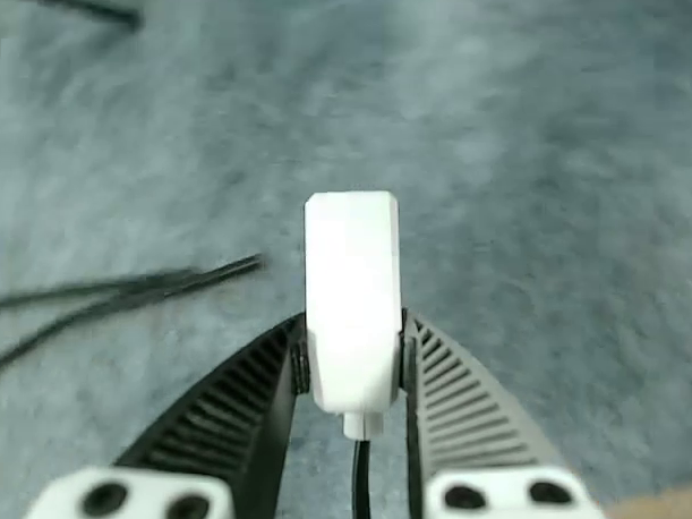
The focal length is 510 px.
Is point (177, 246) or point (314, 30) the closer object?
point (314, 30)

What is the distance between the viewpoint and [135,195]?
18.2cm

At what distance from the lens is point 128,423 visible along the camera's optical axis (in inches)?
7.73

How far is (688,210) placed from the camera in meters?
0.144

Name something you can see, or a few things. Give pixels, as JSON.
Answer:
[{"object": "white block-shaped connector", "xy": [352, 256]}]

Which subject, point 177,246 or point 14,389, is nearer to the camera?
point 177,246

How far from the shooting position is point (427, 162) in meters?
0.159

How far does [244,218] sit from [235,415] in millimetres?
93

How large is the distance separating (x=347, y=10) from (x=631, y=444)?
0.519ft

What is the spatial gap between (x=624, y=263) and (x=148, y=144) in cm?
15.8

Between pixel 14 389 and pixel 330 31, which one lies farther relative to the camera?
pixel 14 389

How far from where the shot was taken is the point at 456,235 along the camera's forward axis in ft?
0.524

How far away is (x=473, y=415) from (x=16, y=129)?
7.47 inches

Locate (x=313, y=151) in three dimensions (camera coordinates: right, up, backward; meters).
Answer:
(-0.011, 0.035, -0.166)

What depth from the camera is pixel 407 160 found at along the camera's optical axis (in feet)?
0.524

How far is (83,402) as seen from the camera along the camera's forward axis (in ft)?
0.655

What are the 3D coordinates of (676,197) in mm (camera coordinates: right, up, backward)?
(93, 17, -144)

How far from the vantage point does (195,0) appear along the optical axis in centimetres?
16.6
